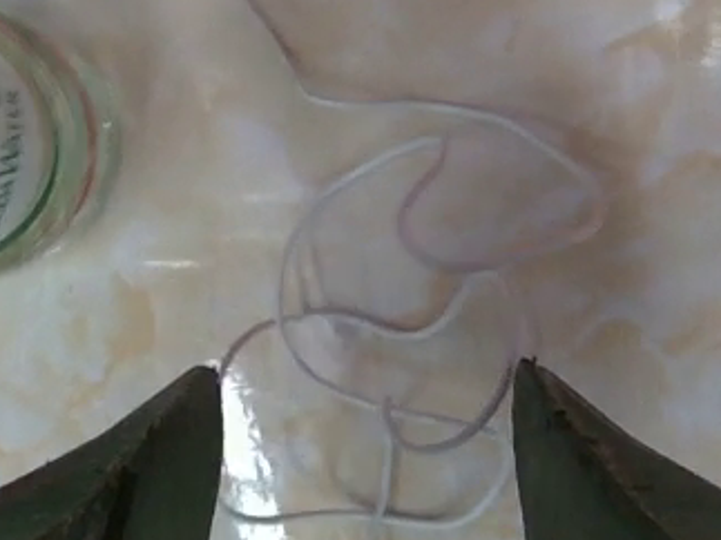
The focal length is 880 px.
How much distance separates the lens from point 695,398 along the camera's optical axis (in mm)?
167

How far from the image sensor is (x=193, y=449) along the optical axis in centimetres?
12.3

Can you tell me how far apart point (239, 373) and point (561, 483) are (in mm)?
106

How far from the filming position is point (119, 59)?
20.8cm

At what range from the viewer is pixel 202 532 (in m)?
0.130

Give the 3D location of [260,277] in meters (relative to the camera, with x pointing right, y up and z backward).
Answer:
(-0.022, -0.002, -0.198)

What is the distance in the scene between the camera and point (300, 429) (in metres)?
0.197

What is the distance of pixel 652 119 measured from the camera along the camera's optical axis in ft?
0.547

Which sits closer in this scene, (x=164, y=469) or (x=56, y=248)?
(x=164, y=469)

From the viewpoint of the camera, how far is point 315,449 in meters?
0.196

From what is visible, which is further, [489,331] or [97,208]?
[97,208]

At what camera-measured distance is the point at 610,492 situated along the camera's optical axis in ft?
0.295

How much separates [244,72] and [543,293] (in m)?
0.082

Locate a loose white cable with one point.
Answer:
(414, 313)

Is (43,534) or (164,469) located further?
(164,469)

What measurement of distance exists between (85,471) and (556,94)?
0.118 metres

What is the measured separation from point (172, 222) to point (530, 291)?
3.32 inches

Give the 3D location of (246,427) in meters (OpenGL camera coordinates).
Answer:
(-0.026, -0.036, -0.202)
